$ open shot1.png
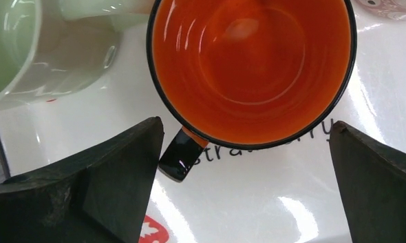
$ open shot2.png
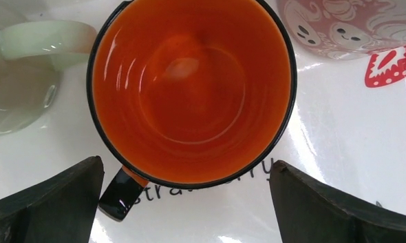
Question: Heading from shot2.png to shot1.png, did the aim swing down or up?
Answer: Down.

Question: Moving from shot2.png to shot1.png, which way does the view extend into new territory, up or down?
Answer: Down.

